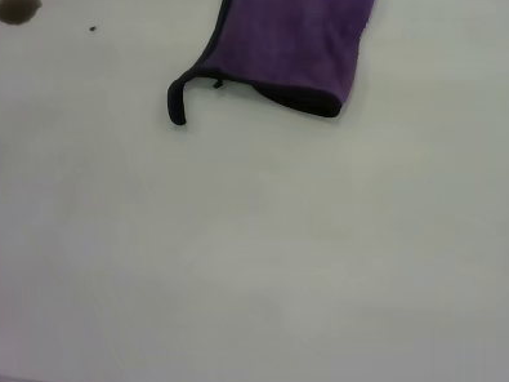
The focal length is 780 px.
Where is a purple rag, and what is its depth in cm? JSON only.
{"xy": [293, 20], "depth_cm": 57.4}
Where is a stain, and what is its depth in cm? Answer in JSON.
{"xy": [14, 9], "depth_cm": 57.9}
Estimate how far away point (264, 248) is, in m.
0.491
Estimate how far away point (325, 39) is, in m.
0.566
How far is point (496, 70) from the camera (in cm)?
56.8
